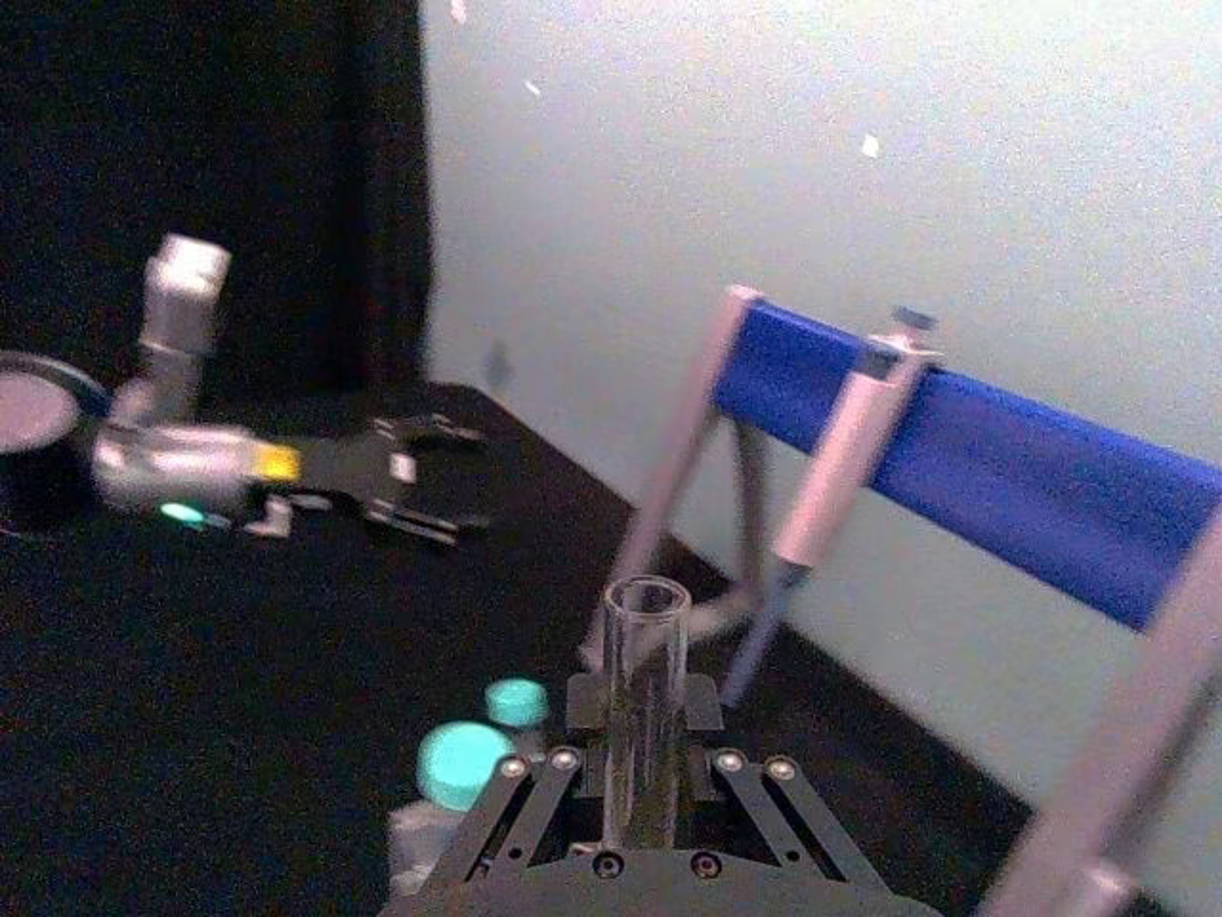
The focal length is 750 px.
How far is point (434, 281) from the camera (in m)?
1.063
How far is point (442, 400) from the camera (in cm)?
95.5
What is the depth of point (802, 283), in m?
0.552
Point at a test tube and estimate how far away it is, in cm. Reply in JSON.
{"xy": [652, 736], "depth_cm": 14.1}
